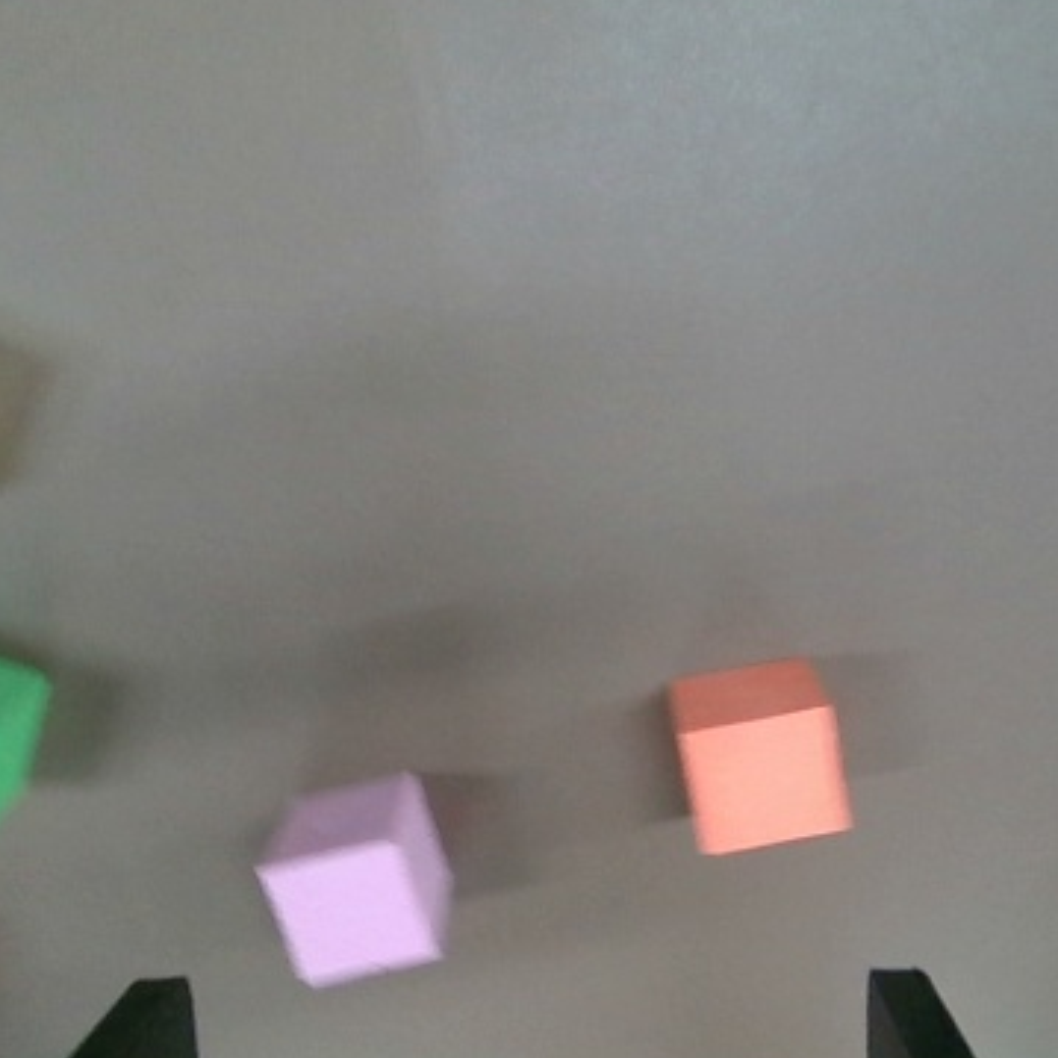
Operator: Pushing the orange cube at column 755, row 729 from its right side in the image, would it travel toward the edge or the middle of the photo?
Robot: The middle
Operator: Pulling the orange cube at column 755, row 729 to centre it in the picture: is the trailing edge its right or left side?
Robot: Right
